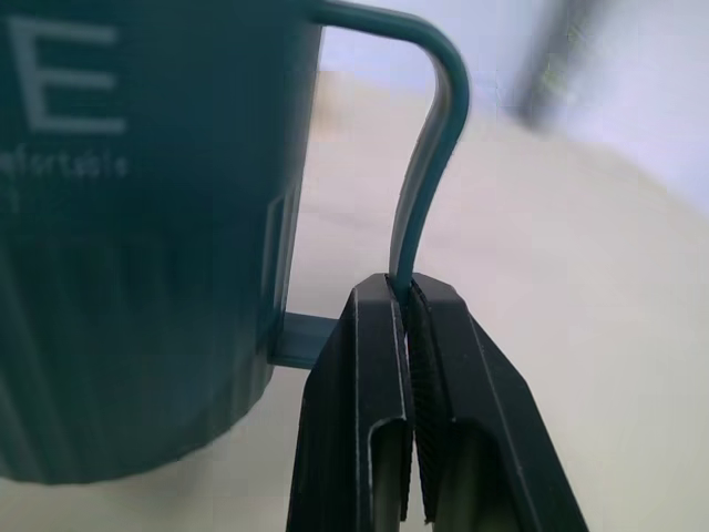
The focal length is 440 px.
Give the 3D distance separating the thin loop handle near (427,178) and the spot at (105,443). In cm, please. No need to be exact. Just the number.
8

